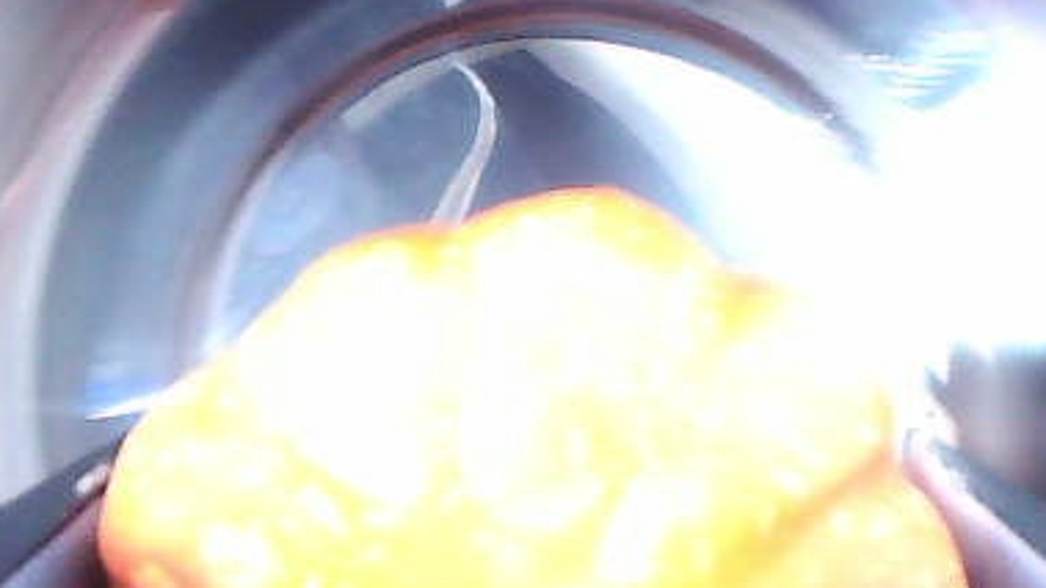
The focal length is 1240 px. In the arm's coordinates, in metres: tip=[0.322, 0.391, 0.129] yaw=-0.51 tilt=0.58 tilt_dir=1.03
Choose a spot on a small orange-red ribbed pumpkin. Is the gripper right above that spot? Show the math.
Small orange-red ribbed pumpkin: at (534, 559)
Going straight down, the gripper lands at: (525, 466)
Offset right in the picture ≈ 0.000 m
Offset up in the picture ≈ -0.008 m
Picture right, in the arm's axes = (cos(yaw), sin(yaw)) = (cos(-0.51), sin(-0.51)) = (0.873, -0.488)
Picture up, in the arm's axes = (-sin(yaw), cos(yaw)) = (0.488, 0.873)
Move = offset right × picture right + offset up × picture up = 0.000 × (0.873, -0.488) + (-0.008) × (0.488, 0.873) = (-0.004, -0.007) m
Target = tip + move = (0.322, 0.391) + (-0.004, -0.007) = (0.318, 0.384) m
Length of the move = √((-0.004)² + (-0.007)²) = 0.008 m
Lined up (within 0.02 m)? 0.008 < 0.02, so yes
